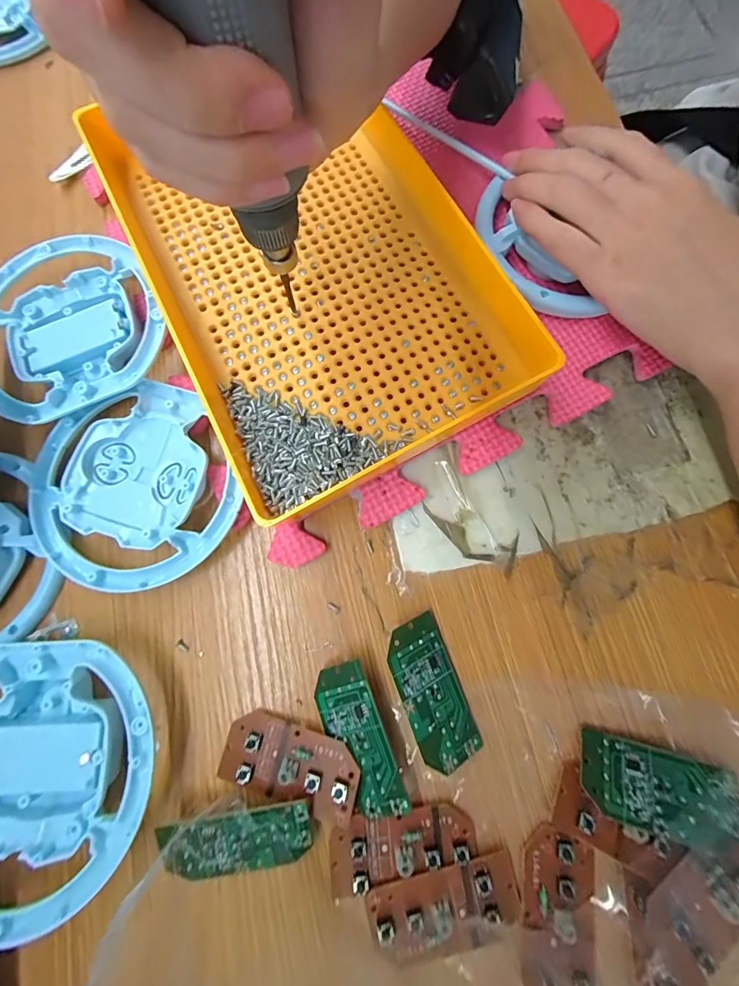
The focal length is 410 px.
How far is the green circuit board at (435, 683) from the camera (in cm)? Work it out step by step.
Edges: (404, 623), (460, 767)
Real size ≈ 6.8 cm
Apparent size = √((460 - 404)² + (767 - 623)²) = 155 px
Distance = focal length · real size / apparent size = 410 · 6.8 / 155 = 18.0 cm
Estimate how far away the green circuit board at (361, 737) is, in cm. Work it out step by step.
Edges: (332, 666), (387, 816)
Real size ≈ 6.9 cm
Apparent size = √((387 - 332)² + (816 - 666)²) = 160 px
Distance = focal length · real size / apparent size = 410 · 6.9 / 160 = 17.7 cm
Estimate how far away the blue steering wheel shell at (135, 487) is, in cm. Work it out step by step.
Edges: (50, 561), (230, 476)
Real size ≈ 10.0 cm
Apparent size = √((230 - 50)² + (561 - 476)²) = 199 px
Distance = focal length · real size / apparent size = 410 · 10.0 / 199 = 20.6 cm
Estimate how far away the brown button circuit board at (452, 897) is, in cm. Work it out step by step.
Edges: (373, 934), (517, 886)
Real size ≈ 6.0 cm
Apparent size = √((517 - 373)² + (934 - 886)²) = 152 px
Distance = focal length · real size / apparent size = 410 · 6.0 / 152 = 16.2 cm
